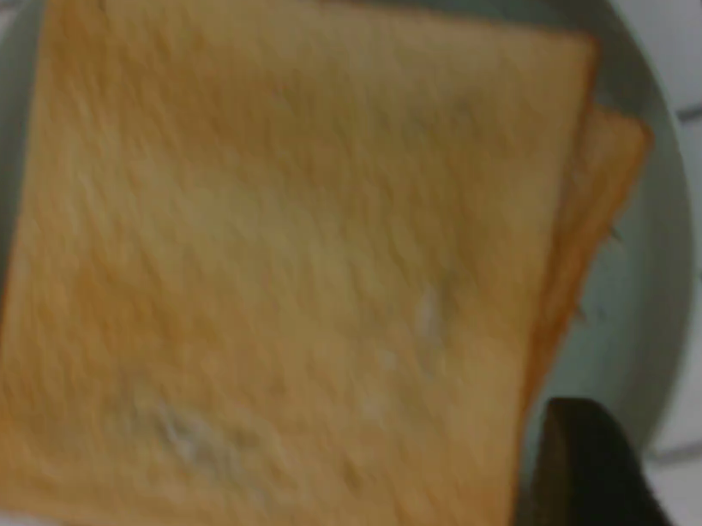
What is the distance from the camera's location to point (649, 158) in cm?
18.8

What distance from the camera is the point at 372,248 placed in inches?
7.36

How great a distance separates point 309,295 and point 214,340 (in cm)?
2.5

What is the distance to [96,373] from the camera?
6.97 inches

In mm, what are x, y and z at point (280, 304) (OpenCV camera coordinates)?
(-17, 10, 187)

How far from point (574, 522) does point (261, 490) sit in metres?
0.103

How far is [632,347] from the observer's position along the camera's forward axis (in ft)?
0.631

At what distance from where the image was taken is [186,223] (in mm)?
185

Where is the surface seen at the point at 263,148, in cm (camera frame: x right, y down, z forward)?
(-2.1, -2.8, 18.8)

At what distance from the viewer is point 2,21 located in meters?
0.224

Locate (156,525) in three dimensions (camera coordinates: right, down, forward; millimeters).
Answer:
(-43, 58, 171)

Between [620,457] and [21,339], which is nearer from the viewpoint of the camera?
[620,457]

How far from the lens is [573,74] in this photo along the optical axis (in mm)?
177

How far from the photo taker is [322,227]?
0.617ft

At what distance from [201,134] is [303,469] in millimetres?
83

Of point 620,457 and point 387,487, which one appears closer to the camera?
point 620,457

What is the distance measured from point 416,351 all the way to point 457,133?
0.053 m

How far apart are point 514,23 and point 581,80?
0.112ft

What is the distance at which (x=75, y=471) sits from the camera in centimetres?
17.3

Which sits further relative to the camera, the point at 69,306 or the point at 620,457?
the point at 69,306
